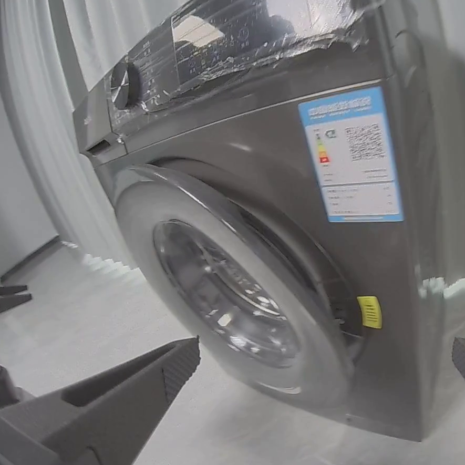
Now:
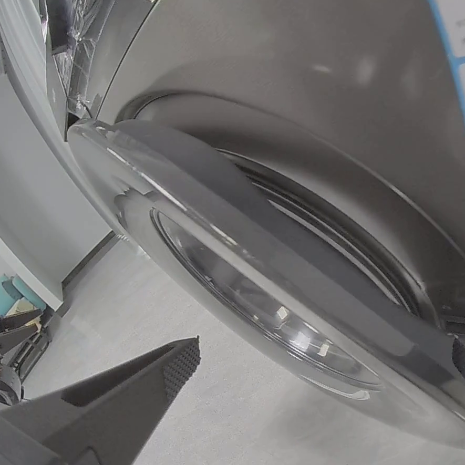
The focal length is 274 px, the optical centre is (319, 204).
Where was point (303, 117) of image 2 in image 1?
[267, 193]
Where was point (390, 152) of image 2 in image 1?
[300, 213]
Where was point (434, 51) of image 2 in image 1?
[315, 182]
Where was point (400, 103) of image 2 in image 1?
[304, 196]
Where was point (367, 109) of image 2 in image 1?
[292, 196]
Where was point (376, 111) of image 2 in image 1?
[296, 197]
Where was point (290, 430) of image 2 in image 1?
[222, 432]
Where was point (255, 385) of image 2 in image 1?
[192, 393]
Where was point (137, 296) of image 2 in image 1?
[80, 304]
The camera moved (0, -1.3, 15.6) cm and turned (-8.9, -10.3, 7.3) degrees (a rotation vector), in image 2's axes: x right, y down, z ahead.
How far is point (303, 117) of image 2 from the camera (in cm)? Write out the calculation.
Same point in image 1: (267, 193)
Lens distortion: small
Without the rotation = (267, 193) rotated by (8.9, 10.3, -7.3) degrees = (313, 154)
Disparity in y = 154 - 117 = 37 px
Pixels from centre = 154 - 204 = -50 px
Depth = (focal length · move down - pixels from centre · move ahead) / disparity = (274 · (-1.3) - (-50) · 15.6) / 37 = (-356.2 - (-780)) / 37 = 423.8 / 37 = 11.5 cm
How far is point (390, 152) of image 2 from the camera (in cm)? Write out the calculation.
Same point in image 1: (300, 213)
Lens distortion: small
Without the rotation = (300, 213) rotated by (8.9, 10.3, -7.3) degrees = (348, 169)
Disparity in x = 348 - 390 = -42 px
Pixels from centre = 348 - 319 = 29 px
Depth = (focal length · move right - pixels from centre · move ahead) / disparity = (274 · 0 - 29 · 15.6) / (-42) = (0 - 452.4) / (-42) = -452.4 / (-42) = 10.8 cm
